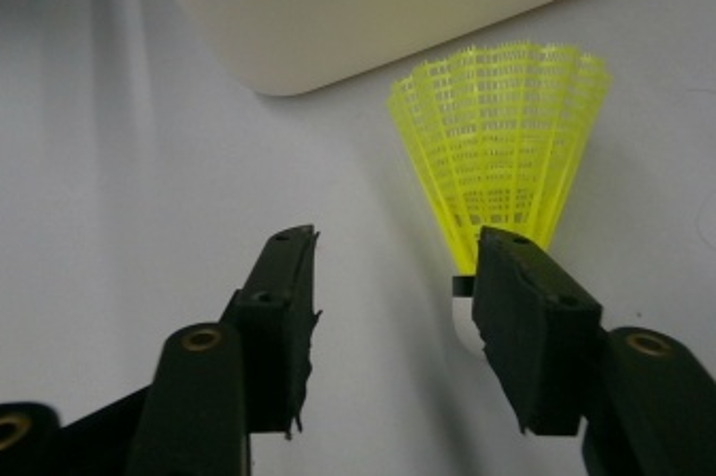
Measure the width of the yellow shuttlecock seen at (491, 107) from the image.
5.2 centimeters
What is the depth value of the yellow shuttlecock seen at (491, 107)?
12.5 centimeters
